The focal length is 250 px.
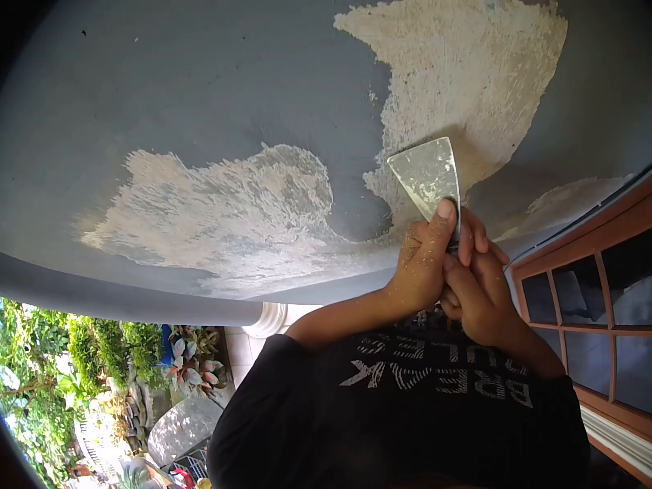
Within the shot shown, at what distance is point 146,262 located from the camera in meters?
0.33

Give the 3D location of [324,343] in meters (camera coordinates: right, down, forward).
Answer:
(-0.004, 0.129, 0.309)

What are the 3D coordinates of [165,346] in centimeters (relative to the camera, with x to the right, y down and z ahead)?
(-128.7, 78.3, 156.2)

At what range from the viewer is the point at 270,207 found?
0.27 m

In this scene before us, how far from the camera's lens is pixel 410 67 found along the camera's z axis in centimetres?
11.7

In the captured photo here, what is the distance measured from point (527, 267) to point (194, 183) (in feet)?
4.66

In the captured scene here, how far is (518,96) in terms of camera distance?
12.7cm

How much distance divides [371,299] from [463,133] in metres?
0.19

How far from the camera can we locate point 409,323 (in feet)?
1.42

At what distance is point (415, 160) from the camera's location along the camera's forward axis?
7.44 inches

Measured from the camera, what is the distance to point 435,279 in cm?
19.9

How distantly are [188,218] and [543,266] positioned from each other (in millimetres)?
1303

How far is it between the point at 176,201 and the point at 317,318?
23.3cm

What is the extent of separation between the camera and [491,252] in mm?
190

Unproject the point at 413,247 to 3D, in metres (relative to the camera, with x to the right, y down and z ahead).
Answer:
(0.077, 0.002, 0.212)

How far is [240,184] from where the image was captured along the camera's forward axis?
21.4cm
